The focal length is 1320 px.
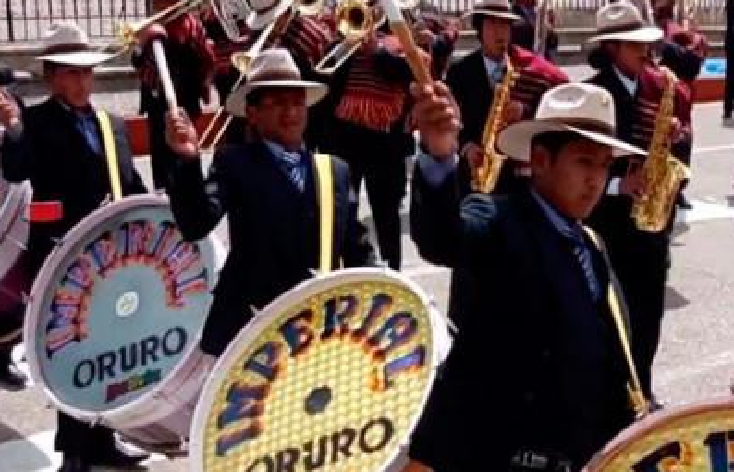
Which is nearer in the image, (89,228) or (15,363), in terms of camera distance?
(89,228)

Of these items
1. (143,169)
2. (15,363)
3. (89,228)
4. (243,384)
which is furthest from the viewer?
(143,169)

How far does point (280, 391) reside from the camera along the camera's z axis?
4.37m

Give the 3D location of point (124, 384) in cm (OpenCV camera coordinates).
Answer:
(-102, 62, 553)

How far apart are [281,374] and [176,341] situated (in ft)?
4.12

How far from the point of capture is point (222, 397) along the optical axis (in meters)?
4.46

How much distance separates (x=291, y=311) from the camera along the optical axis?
14.8 ft

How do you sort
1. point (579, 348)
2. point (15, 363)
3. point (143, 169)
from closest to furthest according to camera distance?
point (579, 348) → point (15, 363) → point (143, 169)

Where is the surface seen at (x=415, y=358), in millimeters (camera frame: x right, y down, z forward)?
(153, 388, 4208)

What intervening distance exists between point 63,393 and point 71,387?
0.13 ft

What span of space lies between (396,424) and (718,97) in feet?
59.6

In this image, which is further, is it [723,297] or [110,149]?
[723,297]

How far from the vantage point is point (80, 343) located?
567cm

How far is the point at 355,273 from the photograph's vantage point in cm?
443

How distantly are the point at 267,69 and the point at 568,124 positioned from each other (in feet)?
5.15

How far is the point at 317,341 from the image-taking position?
4414 millimetres

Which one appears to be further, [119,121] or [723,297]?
[723,297]

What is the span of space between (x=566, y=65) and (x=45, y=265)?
1556 cm

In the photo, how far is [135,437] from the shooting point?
5.42 m

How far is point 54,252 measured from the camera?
572cm

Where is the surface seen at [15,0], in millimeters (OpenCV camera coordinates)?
(-4299, -2872, 16229)

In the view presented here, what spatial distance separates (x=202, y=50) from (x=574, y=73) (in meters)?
10.5

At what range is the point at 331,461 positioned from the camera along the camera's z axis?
13.4 feet
